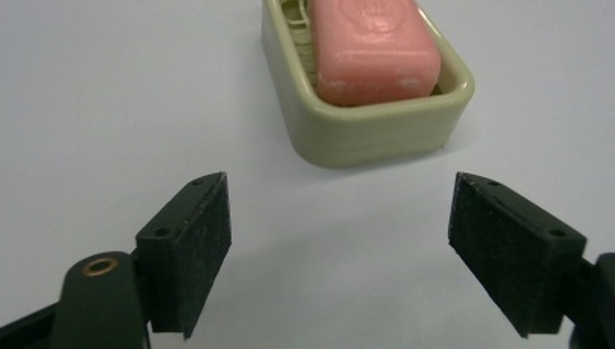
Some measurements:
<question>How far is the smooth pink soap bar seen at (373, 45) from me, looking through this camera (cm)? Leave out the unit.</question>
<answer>14.0</answer>
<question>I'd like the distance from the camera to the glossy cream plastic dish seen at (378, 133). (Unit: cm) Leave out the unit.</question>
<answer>14.5</answer>
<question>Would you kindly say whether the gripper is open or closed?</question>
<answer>The gripper is open.</answer>
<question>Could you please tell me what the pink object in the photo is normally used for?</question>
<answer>It looks like a bar of soap, which is normally used for washing.</answer>
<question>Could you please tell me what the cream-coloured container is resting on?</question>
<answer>A plain, pale surface.</answer>
